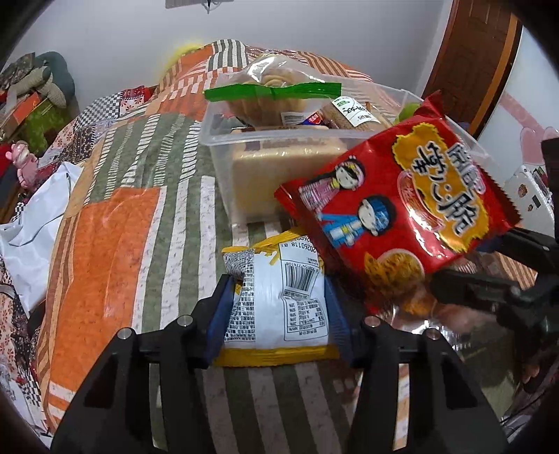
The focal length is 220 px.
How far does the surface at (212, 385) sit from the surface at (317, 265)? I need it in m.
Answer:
about 0.084 meters
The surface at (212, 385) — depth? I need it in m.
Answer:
about 0.082 meters
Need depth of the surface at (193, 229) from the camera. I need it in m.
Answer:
about 0.151 meters
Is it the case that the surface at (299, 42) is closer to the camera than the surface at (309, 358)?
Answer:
no
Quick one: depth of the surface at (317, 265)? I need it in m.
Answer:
about 0.109 meters
